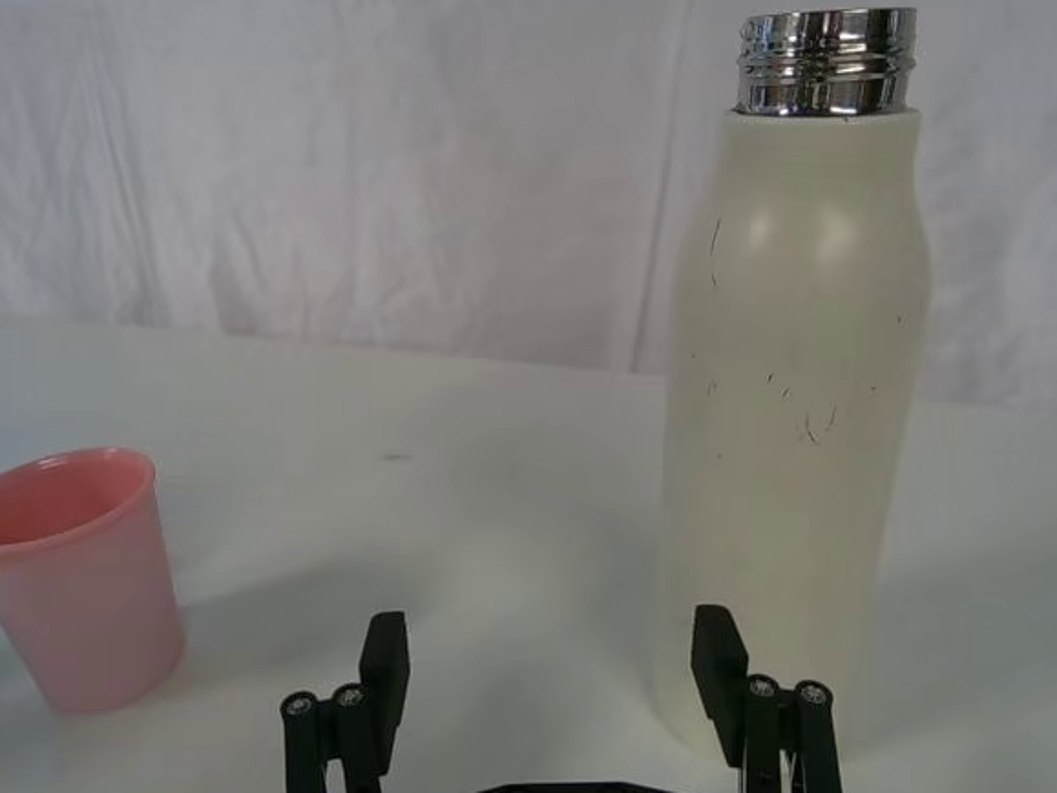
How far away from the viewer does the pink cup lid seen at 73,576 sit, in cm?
That's 24.5 centimeters.
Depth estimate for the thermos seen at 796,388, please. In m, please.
0.181 meters.
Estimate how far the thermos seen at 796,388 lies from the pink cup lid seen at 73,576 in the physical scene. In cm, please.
Around 24.1 centimeters, point to point.
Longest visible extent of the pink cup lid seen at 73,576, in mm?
Somewhere around 100 millimeters.
